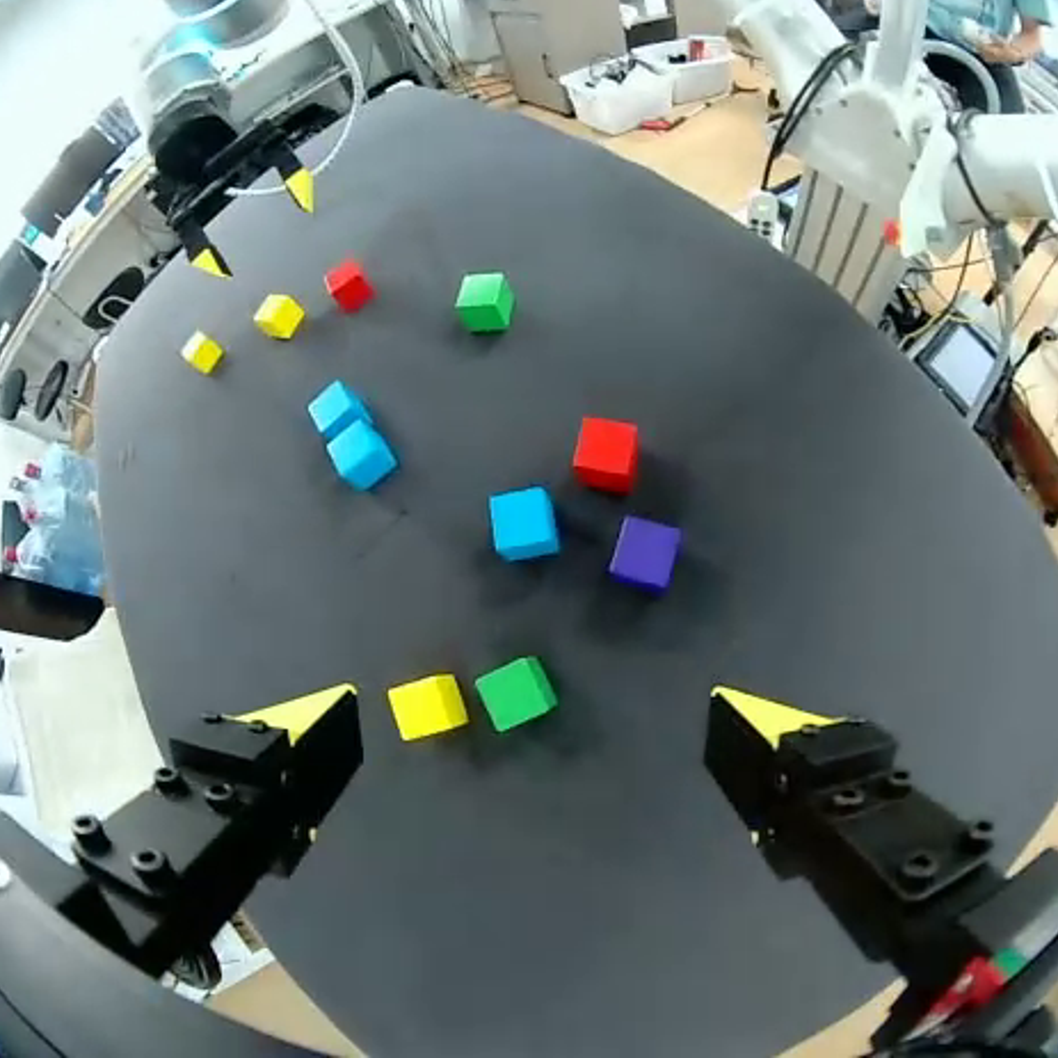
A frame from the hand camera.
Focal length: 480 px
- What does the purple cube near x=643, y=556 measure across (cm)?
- 2.9 cm
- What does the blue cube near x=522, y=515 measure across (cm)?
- 3.4 cm
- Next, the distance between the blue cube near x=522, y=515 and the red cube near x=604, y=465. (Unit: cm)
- 5.1 cm
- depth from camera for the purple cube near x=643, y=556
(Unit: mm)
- 235 mm
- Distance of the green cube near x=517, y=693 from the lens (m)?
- 0.231 m
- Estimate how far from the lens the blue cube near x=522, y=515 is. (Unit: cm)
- 25.5 cm
